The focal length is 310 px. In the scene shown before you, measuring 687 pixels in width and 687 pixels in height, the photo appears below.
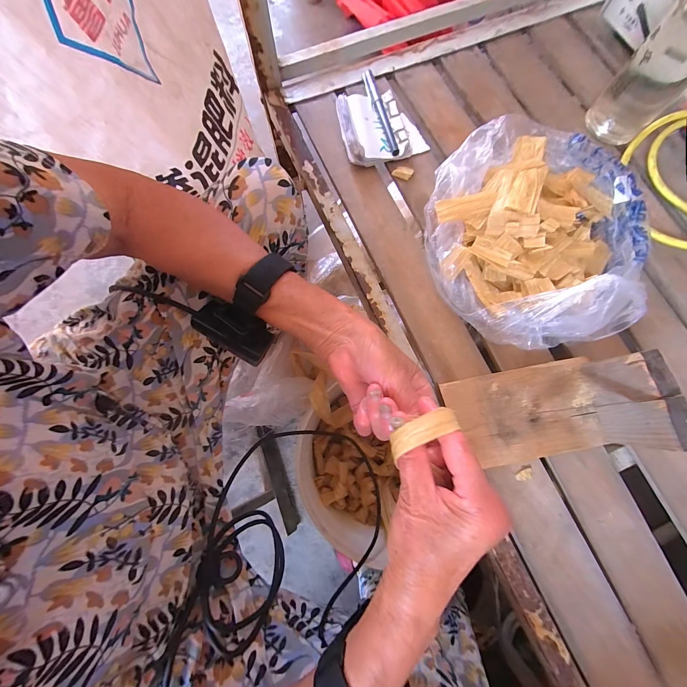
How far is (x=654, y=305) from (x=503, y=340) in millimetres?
187

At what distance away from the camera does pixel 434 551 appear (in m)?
0.182

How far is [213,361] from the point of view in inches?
12.13

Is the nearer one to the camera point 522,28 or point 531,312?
point 531,312

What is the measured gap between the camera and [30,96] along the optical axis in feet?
0.745

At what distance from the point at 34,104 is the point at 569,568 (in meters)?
0.595

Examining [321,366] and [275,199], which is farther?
[321,366]

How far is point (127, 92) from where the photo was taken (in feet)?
0.846

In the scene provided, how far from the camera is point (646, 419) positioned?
9.79 inches

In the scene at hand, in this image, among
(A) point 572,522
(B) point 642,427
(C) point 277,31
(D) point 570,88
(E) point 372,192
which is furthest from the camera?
(C) point 277,31

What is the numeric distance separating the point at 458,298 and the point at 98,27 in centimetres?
38.2

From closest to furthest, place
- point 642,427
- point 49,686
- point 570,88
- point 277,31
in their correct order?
1. point 49,686
2. point 642,427
3. point 570,88
4. point 277,31

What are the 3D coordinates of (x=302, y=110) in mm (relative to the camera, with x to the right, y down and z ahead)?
(-56, -317, 416)

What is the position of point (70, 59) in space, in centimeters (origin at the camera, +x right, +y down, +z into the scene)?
(-19.9, -20.7, 22.2)

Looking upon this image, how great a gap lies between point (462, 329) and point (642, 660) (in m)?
0.329

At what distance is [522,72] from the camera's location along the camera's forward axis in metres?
0.439

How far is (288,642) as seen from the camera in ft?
0.846

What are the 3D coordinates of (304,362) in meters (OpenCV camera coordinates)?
(-0.066, 0.033, 0.522)

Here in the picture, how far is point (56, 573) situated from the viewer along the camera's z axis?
0.604 ft

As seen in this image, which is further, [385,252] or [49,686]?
[385,252]

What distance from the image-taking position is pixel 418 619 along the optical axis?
0.180 metres

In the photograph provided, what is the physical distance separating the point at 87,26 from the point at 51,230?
0.557 ft

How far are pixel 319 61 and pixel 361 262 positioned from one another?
0.986 ft
